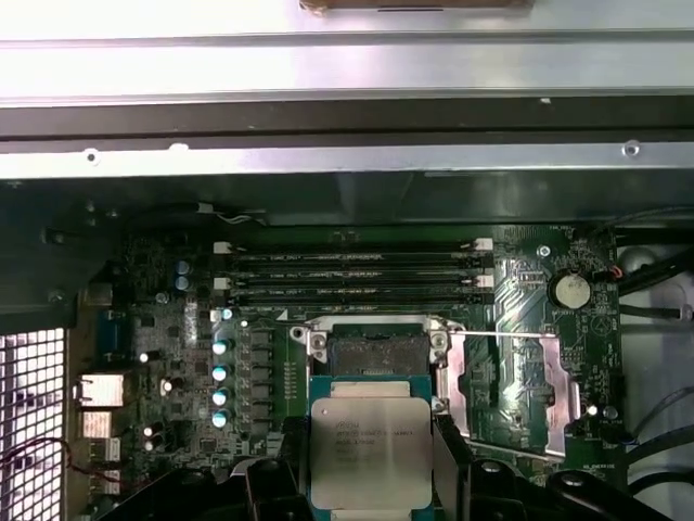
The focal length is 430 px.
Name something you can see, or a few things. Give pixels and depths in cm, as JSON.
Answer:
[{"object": "cpu cover", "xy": [509, 382], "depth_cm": 25.0}]

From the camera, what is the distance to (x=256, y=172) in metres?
0.109

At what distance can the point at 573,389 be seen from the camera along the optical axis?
199 mm

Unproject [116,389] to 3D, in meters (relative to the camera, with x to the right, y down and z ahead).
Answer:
(-0.121, 0.066, 0.226)

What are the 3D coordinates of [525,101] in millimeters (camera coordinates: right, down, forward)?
(45, -41, 107)

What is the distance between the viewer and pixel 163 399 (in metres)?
0.254

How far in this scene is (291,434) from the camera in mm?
141

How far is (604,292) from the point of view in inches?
9.94

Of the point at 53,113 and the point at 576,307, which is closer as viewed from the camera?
the point at 53,113

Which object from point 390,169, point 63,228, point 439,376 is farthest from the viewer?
point 439,376

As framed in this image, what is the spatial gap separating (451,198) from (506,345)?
0.354 ft

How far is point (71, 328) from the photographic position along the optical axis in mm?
224

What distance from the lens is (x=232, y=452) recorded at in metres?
0.251

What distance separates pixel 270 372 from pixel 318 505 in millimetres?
110

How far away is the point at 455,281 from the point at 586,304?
0.078 m

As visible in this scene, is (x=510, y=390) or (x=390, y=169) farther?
(x=510, y=390)

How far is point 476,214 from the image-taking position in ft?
0.760
